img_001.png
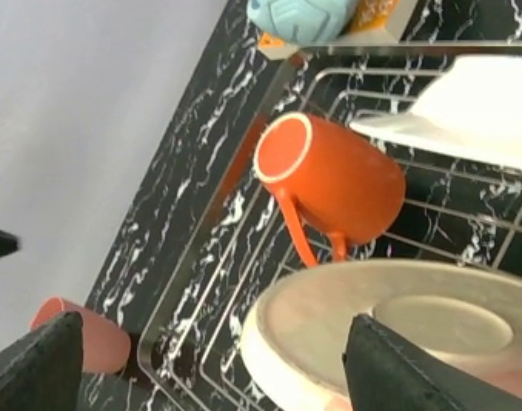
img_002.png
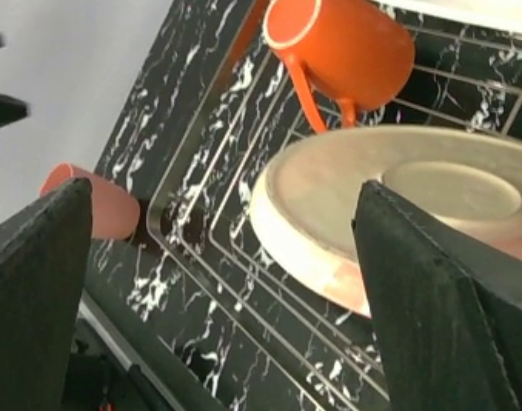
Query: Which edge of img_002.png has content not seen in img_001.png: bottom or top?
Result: Bottom
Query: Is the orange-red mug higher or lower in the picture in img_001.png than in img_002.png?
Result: Lower
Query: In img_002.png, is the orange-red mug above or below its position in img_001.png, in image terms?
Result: Above
